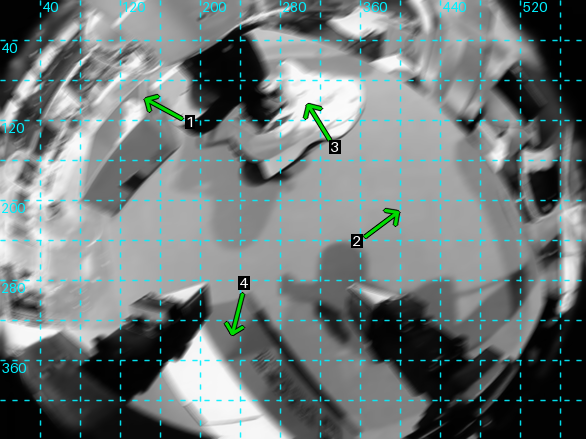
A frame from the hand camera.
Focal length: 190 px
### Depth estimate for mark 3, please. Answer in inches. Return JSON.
{"answer_in": 10.1}

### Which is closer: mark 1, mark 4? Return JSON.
{"answer": "mark 4"}

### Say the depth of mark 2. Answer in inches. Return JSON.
{"answer_in": 11.0}

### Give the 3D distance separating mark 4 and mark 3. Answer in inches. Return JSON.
{"answer_in": 12.8}

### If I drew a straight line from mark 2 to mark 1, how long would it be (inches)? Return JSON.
{"answer_in": 25.7}

